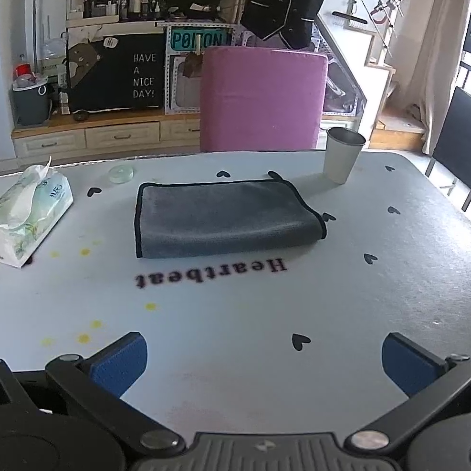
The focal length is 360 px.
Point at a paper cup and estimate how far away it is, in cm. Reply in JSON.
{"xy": [343, 144], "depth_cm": 66.4}
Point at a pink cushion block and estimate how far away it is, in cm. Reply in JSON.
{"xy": [261, 97], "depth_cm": 191.2}
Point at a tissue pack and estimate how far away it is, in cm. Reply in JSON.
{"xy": [9, 230], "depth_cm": 40.9}
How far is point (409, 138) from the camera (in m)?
2.751
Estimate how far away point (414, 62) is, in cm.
270.6
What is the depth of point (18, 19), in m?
1.488
